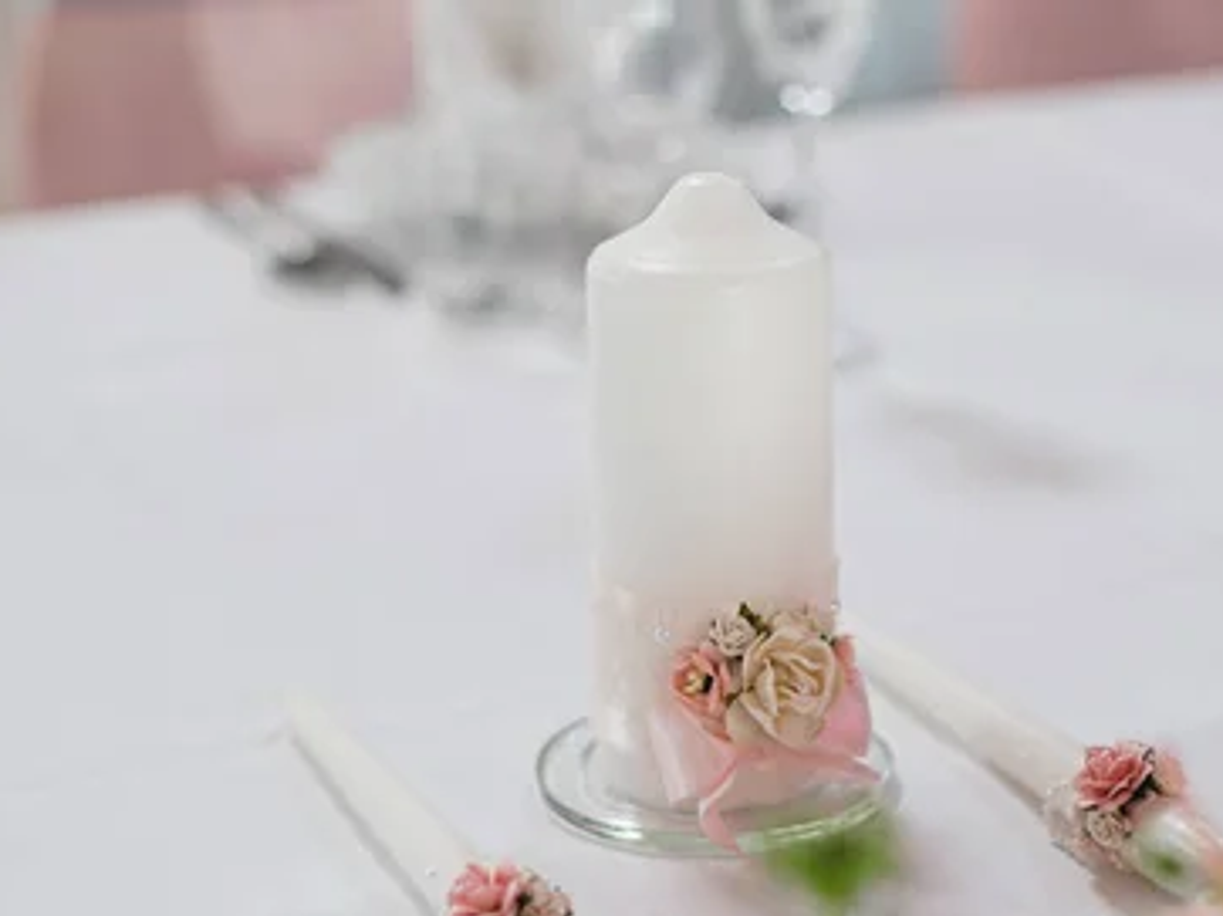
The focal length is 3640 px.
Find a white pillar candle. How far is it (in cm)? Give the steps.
Pixel: (697, 458)
Edges: (657, 802), (731, 180)
Apparent size = √((731 - 657)² + (802 - 180)²) = 626 px
True size ≈ 18.3 cm
Depth = focal length · true size / apparent size = 3640 · 18.3 / 626 = 106.4 cm
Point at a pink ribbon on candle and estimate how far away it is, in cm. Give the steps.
Pixel: (782, 758)
Edges: (701, 809), (866, 718)
Apparent size = √((866 - 701)² + (809 - 718)²) = 188 px
True size ≈ 5.6 cm
Depth = focal length · true size / apparent size = 3640 · 5.6 / 188 = 108.4 cm
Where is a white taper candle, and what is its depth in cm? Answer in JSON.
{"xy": [427, 853], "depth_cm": 108.3}
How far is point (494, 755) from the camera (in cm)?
119.1
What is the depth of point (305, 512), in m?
1.459
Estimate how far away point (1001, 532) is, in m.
1.412
